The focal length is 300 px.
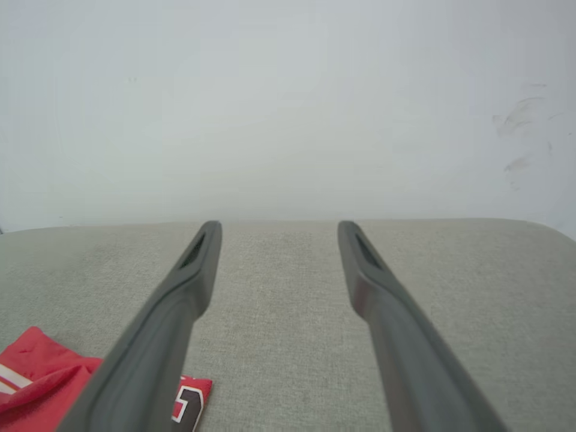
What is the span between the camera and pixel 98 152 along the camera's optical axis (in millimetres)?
684

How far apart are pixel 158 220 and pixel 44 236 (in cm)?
24.8

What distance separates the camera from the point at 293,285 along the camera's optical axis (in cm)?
34.5

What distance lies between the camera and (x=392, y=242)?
1.365ft

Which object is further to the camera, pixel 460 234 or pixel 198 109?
pixel 198 109

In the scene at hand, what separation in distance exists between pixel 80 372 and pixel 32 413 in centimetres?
4.3

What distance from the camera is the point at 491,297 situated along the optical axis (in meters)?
0.309

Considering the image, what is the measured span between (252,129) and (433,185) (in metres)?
0.393

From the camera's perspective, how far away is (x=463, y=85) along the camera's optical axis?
0.522m

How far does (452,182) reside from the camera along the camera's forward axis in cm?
60.8

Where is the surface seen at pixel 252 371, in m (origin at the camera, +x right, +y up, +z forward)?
(-0.031, -0.136, 0.254)

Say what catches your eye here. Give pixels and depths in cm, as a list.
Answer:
- white wall (277, 108): 58.2 cm

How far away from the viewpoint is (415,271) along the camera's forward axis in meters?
0.353

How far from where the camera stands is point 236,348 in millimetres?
276

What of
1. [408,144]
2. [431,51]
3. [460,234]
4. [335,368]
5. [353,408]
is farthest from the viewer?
[408,144]

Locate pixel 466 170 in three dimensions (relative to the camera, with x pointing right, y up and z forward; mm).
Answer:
(356, 92, 592)

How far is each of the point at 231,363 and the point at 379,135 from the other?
0.491 metres

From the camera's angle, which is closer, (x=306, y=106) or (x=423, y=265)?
(x=423, y=265)
